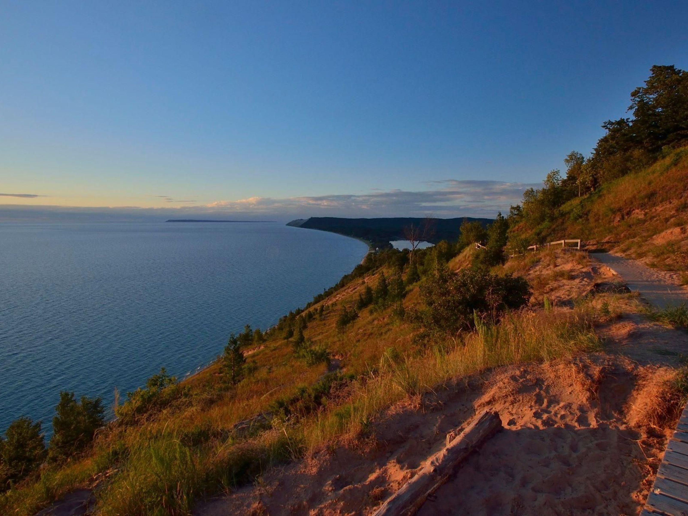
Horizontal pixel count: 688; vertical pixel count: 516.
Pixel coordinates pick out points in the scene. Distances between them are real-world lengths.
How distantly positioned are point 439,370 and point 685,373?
10.6 ft

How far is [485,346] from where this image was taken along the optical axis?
632 centimetres

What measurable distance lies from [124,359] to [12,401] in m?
7.35

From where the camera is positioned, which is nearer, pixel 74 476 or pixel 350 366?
pixel 74 476

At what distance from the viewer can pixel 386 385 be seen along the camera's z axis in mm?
5820

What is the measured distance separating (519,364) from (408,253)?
51.2 meters

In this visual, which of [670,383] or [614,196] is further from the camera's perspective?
[614,196]

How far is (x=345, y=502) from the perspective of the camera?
145 inches

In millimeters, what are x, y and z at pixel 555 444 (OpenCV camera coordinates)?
(2347, 2063, 3951)

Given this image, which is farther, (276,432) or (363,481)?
(276,432)

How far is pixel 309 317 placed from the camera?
39.5 m

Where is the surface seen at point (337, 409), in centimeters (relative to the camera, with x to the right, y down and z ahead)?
(-8, 233, 574)

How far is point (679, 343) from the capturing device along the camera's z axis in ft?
19.2

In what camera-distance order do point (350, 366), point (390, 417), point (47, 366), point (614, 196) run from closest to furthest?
point (390, 417) < point (350, 366) < point (614, 196) < point (47, 366)

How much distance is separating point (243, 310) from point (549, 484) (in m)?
47.7

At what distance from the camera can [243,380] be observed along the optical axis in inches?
835

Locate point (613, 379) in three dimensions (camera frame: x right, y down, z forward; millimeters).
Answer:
(3606, 1624, 4712)

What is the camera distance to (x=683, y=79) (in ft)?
109

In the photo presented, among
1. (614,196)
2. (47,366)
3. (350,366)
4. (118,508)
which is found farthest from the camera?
(47,366)

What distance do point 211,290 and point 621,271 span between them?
5482 centimetres

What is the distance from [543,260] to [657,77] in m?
35.0

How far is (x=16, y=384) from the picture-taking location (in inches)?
1018

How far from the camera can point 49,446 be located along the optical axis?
14853mm
